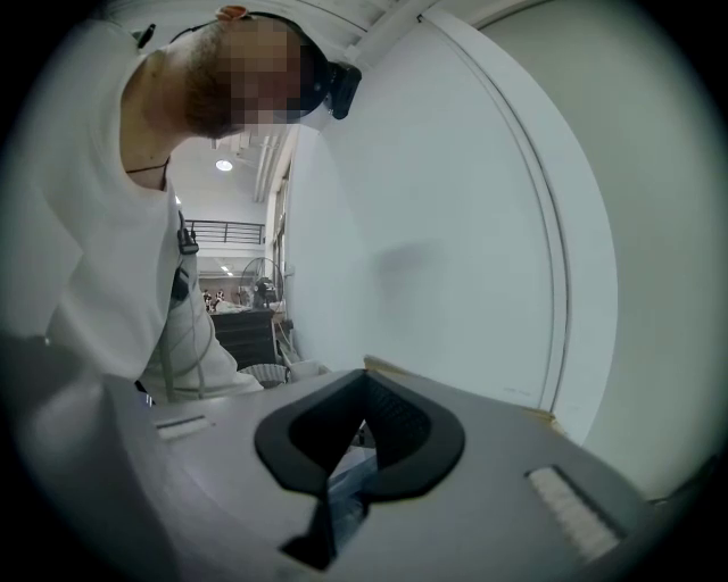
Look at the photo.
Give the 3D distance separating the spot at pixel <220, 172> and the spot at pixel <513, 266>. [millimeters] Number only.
7155
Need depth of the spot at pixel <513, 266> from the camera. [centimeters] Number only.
30.3
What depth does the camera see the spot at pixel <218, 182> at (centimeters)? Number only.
402.2
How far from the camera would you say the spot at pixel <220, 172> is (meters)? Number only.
3.949
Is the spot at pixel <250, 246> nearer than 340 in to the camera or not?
yes
